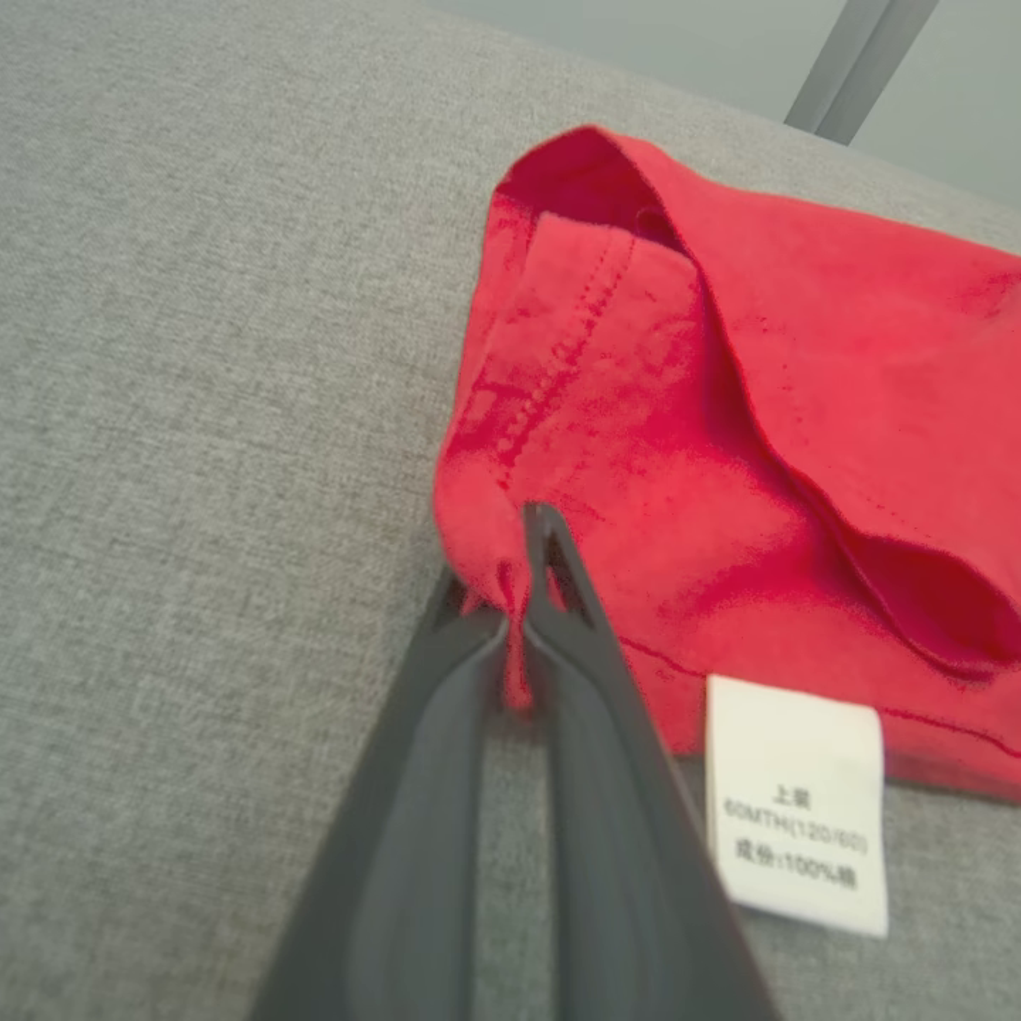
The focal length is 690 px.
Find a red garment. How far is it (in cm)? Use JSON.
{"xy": [967, 562], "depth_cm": 11.5}
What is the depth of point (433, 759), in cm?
6.6
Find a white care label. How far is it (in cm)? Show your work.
Pixel: (791, 742)
Endpoints: (796, 692), (796, 916)
Apparent span = 916 - 692 = 224 px
Real span ≈ 3.2 cm
Distance from the camera = focal length × real span / apparent span = 690 × 3.2 / 224 = 9.9 cm
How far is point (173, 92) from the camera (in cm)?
19.0
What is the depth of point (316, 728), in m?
0.100
